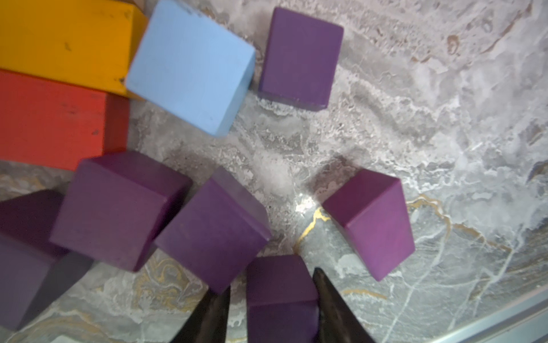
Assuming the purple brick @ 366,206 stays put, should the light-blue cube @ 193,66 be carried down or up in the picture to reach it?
down
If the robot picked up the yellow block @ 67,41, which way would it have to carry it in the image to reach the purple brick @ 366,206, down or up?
down
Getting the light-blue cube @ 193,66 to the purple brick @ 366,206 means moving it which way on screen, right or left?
right
